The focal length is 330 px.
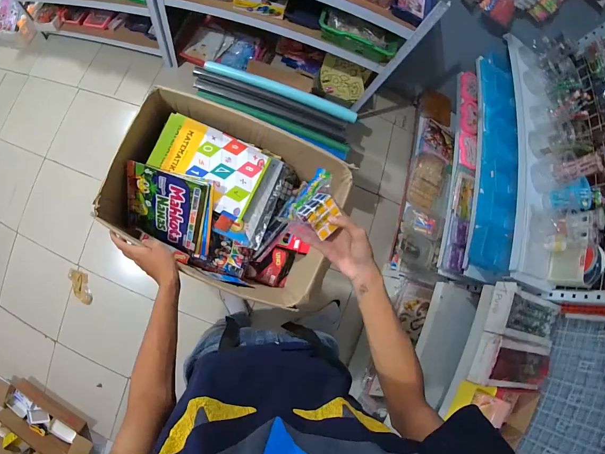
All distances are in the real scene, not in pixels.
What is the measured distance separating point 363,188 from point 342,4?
35.32 inches

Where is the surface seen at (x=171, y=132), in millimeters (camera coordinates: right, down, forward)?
(-283, -208, 655)

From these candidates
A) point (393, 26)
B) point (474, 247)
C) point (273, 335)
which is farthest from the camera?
point (474, 247)

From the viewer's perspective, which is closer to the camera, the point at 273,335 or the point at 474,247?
the point at 273,335

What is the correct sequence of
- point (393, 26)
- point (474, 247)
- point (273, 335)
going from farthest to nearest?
point (474, 247) > point (393, 26) > point (273, 335)

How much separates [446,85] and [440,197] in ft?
1.833

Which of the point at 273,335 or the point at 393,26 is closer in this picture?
the point at 273,335

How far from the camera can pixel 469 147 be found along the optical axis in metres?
1.150

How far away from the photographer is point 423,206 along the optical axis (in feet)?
4.641

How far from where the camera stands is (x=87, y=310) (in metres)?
1.173

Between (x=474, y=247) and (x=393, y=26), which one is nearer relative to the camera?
(x=393, y=26)

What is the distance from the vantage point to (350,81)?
1.323 meters

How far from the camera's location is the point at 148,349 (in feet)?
1.353

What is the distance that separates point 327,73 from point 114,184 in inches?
43.27

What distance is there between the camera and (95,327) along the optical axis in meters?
1.184

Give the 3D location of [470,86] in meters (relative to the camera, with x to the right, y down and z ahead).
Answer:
(0.732, -0.563, 1.152)

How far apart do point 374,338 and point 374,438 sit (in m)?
0.217

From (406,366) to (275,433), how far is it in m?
0.240

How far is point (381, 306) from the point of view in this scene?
1.631ft

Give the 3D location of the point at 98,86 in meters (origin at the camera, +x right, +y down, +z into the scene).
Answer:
(-0.974, -0.694, 1.262)

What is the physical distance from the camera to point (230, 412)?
310mm

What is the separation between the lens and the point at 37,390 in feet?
3.337

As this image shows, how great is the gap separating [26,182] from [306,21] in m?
1.445
